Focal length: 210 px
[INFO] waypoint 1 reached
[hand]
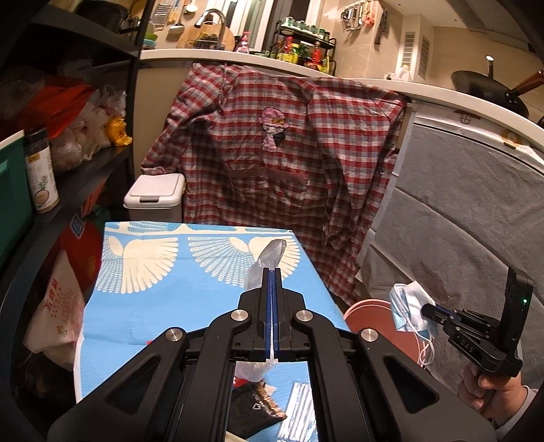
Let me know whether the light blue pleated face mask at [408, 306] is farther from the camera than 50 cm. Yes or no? No.
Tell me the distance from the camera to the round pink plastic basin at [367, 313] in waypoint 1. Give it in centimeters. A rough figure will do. Roughly 48 cm.
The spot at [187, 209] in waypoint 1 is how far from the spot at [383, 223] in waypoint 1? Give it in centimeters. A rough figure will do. Roughly 71 cm.
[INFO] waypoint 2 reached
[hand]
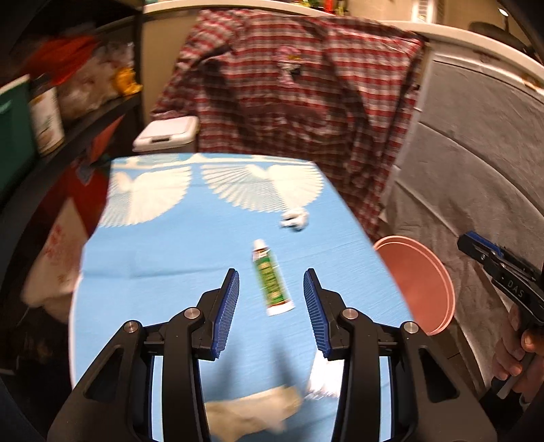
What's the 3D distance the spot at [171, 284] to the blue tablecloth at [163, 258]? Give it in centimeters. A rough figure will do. Roughly 5 cm.
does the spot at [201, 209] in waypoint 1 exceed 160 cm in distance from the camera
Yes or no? No.
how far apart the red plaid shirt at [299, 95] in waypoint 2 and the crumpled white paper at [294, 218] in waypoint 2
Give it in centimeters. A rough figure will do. Roughly 48 cm.
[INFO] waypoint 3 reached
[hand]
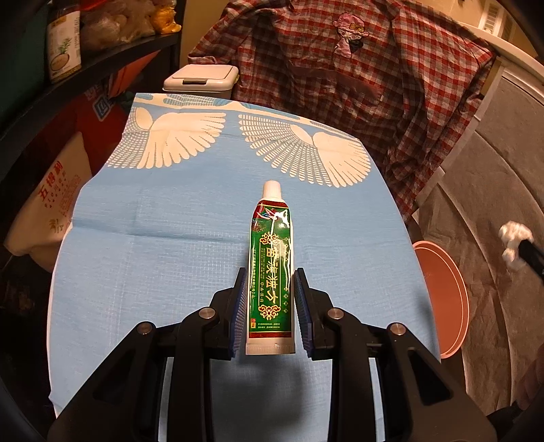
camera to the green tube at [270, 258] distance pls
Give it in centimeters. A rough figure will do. Roughly 12 cm.
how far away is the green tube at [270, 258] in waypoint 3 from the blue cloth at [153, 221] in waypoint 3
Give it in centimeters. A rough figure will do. Roughly 15 cm.
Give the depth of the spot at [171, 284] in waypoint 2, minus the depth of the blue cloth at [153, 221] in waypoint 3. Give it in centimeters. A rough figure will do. 4 cm.
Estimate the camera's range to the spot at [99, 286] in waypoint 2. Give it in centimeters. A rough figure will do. Roughly 20 cm.
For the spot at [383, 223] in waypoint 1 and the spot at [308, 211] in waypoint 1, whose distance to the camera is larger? The spot at [308, 211] in waypoint 1.
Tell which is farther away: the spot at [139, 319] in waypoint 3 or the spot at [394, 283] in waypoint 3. The spot at [394, 283] in waypoint 3.
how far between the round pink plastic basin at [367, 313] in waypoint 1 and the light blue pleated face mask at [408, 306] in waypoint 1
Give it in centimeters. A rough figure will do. Roughly 30 cm.
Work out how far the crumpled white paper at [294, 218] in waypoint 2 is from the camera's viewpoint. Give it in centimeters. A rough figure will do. Roughly 34 cm.
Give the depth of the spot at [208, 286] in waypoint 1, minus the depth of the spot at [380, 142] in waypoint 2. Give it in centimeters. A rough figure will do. -13 cm.
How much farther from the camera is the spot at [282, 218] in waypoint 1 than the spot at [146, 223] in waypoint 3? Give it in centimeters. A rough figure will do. 61 cm.
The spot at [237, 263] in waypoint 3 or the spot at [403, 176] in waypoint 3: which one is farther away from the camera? The spot at [403, 176] in waypoint 3.
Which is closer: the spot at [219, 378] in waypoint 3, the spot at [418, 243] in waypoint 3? The spot at [219, 378] in waypoint 3.
